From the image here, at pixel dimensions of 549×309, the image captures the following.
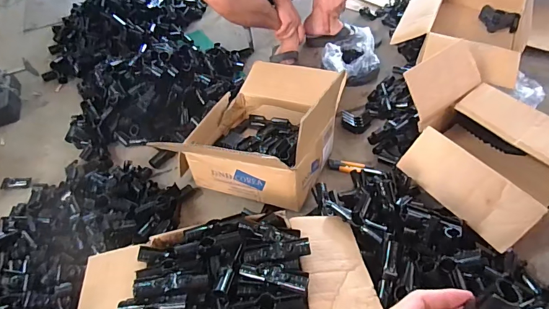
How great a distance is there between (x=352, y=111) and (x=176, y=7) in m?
0.977

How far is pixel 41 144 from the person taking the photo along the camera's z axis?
4.105 ft

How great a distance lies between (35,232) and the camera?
0.914m

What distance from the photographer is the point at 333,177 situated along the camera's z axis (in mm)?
1064

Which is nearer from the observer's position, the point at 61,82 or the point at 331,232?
the point at 331,232

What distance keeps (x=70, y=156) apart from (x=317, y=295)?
0.922 metres

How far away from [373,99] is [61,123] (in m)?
1.066

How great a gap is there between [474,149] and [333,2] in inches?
28.65

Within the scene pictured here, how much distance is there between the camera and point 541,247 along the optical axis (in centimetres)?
91.0

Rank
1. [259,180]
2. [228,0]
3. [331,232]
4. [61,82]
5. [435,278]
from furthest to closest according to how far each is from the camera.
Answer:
[61,82] > [228,0] > [259,180] > [331,232] > [435,278]

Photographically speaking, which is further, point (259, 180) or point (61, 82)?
point (61, 82)

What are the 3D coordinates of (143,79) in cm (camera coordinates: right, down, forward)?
(-42.1, -24.2, 121.4)

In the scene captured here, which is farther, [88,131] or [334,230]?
[88,131]

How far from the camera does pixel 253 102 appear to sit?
1.177 meters

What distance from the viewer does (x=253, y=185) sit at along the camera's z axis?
94.2cm

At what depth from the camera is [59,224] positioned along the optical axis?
0.943 meters

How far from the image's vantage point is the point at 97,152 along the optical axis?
119.3 centimetres

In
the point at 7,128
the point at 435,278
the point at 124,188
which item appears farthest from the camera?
the point at 7,128

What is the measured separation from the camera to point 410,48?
1.418 m

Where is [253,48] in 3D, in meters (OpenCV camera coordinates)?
(-0.086, -0.425, 1.520)

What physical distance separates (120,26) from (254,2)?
583 mm

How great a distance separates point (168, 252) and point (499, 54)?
3.545 feet

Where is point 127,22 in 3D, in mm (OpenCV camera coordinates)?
(-584, -525, 1505)
